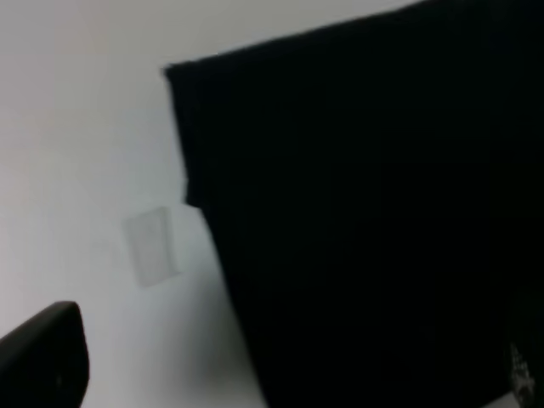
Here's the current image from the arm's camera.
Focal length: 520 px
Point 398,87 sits 23cm from the camera.
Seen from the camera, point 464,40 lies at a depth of 24cm.
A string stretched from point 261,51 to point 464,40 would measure 9cm.
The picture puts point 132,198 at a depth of 20cm.
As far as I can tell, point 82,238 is 20cm from the camera.
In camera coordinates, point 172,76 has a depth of 21cm.
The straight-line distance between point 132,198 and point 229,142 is 4cm.
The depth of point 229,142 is 21cm.
